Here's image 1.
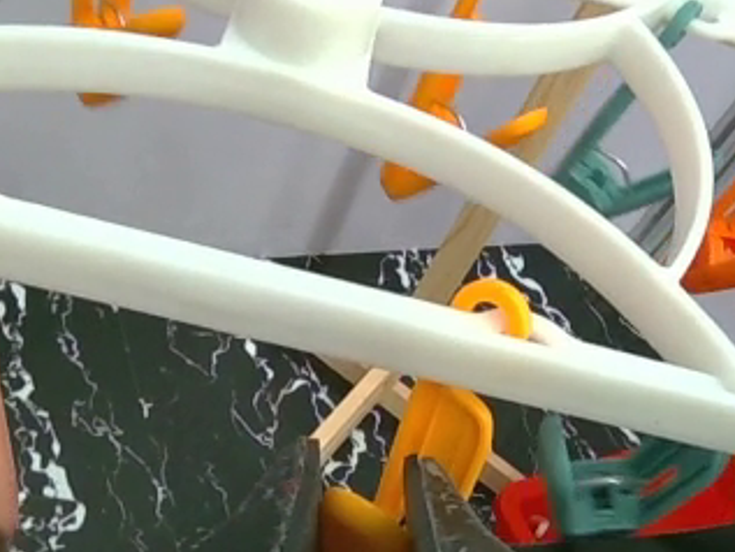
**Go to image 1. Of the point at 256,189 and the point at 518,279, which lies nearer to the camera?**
The point at 256,189.

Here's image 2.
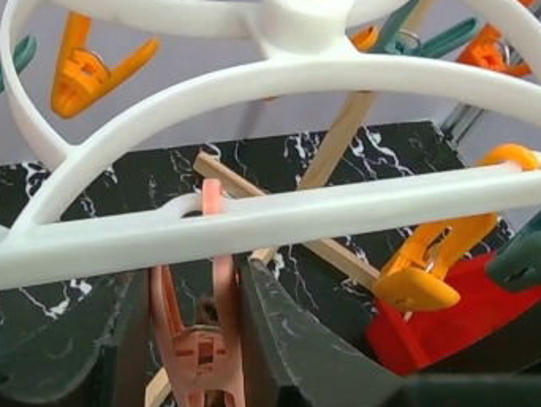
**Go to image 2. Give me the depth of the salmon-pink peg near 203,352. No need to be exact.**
Approximately 14 cm.

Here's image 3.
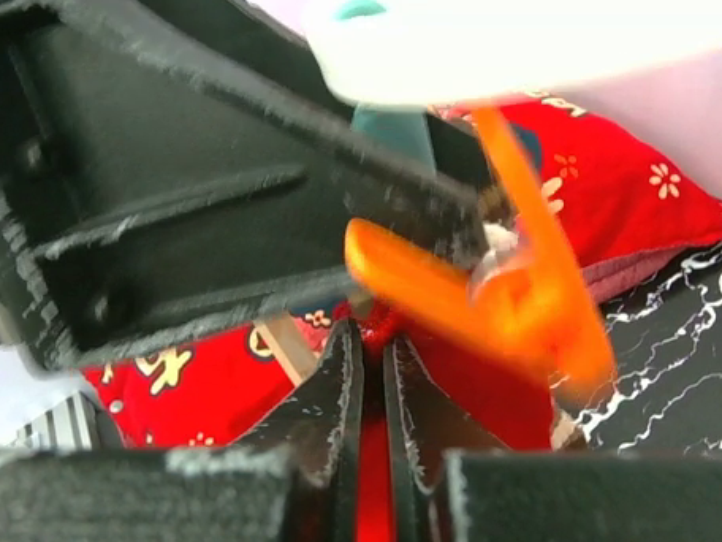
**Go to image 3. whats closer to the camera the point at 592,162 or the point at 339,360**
The point at 339,360.

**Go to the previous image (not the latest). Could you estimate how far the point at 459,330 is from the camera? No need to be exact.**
Approximately 72 cm.

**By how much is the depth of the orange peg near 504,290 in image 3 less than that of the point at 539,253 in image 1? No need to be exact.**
79 cm.

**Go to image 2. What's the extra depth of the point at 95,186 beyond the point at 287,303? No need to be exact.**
Approximately 58 cm.

